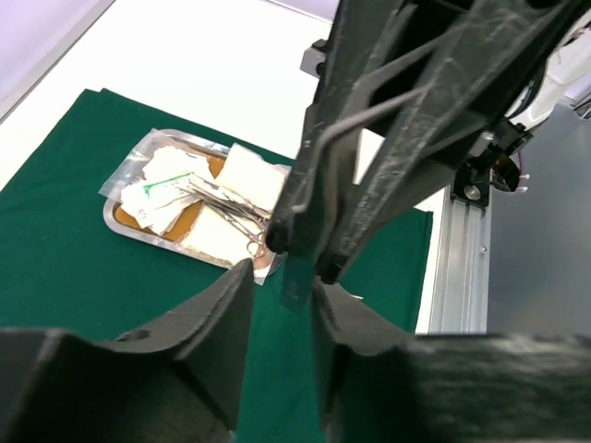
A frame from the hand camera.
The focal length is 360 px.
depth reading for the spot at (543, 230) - 638 millimetres.
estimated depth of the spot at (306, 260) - 94 millimetres.
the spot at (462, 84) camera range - 83 millimetres.
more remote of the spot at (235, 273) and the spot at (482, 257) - The spot at (482, 257).
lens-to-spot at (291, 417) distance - 435 millimetres.
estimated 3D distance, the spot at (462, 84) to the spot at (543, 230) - 688 millimetres.
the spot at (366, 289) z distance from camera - 524 millimetres.
